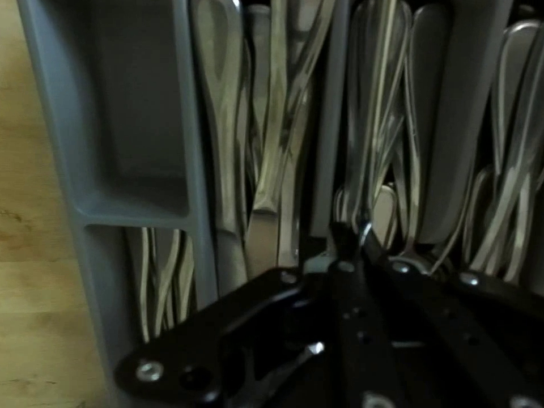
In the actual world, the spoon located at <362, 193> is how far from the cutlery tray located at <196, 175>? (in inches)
Around 3.5 in.
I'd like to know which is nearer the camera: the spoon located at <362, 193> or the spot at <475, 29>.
Going with the spot at <475, 29>.
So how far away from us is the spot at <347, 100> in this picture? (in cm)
That's 20.7 cm.
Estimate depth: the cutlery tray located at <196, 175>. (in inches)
About 8.0 in.
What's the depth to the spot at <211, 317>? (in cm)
Around 10.2 cm.
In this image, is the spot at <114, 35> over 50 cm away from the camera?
Nope
